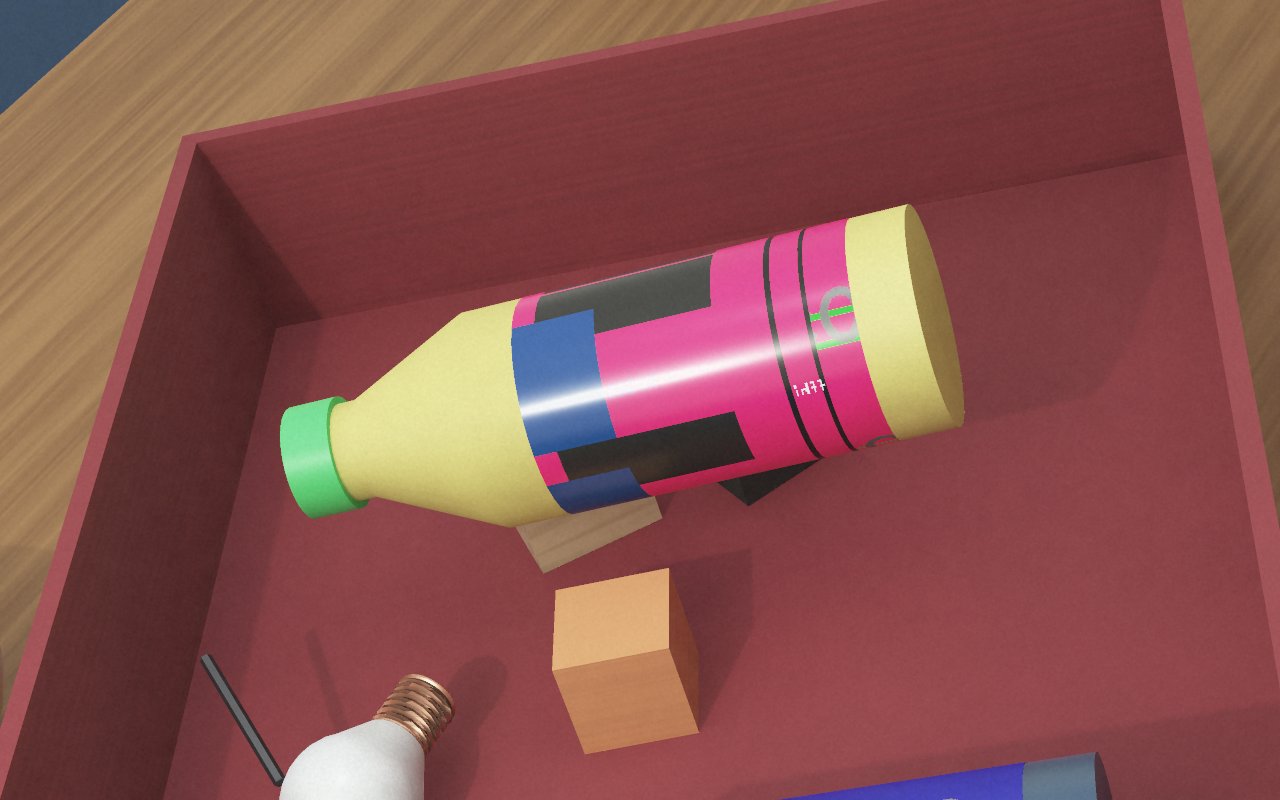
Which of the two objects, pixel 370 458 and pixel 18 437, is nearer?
pixel 370 458

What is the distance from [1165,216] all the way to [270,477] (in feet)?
0.90

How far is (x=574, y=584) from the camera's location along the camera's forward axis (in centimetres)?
79.6

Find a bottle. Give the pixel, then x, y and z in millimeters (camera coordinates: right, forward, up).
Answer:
(649,382), at (2, 720, 4)

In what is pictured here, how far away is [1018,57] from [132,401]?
273 millimetres

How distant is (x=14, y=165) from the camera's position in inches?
42.03

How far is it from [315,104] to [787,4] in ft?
0.56

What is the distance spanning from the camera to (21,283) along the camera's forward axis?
3.287 ft

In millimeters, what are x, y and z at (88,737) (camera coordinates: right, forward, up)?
(-137, 733, -84)

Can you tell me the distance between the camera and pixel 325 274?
919 mm

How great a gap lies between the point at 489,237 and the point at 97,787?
0.24 meters

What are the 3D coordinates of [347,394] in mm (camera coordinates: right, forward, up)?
(-89, 894, 2)

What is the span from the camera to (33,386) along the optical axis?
0.95 metres

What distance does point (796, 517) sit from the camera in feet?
2.60

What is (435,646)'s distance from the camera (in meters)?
0.79

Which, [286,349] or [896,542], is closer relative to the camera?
[896,542]

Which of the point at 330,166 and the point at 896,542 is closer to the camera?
the point at 896,542

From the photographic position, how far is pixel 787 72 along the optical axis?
2.838 ft
